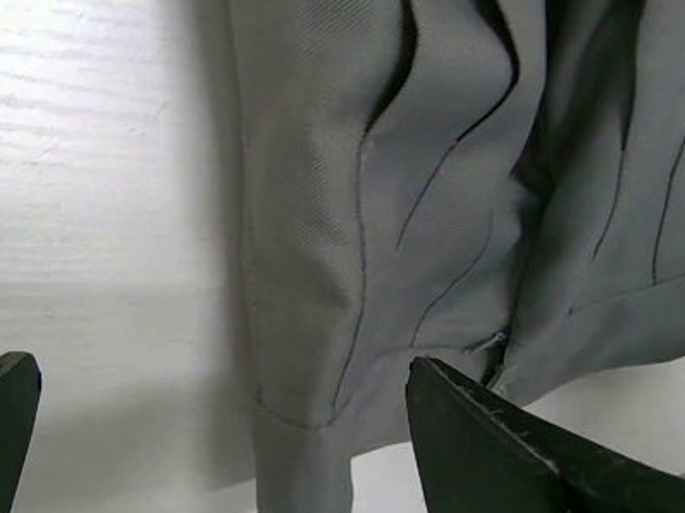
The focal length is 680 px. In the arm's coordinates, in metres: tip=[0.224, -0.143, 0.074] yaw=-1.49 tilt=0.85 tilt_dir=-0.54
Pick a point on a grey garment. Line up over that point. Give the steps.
Grey garment: pixel (525, 114)
Where the gripper would land: (111, 310)
Gap right in the image ≈ 0.119 m
Gap up in the image ≈ 0.057 m
Image right, in the arm's axes = (cos(yaw), sin(yaw)) = (cos(-1.49), sin(-1.49)) = (0.081, -0.997)
Image up, in the arm's axes = (-sin(yaw), cos(yaw)) = (0.997, 0.081)
Move = gap right · image right + gap up · image up = 0.119 · (0.081, -0.997) + 0.057 · (0.997, 0.081) = (0.066, -0.114) m
Goal = tip + move = (0.224, -0.143) + (0.066, -0.114) = (0.290, -0.257) m
Length of the move = √(0.066² + (-0.114)²) = 0.132 m
Already lined up (within 0.02 m)? 0.132 ≥ 0.02, so no
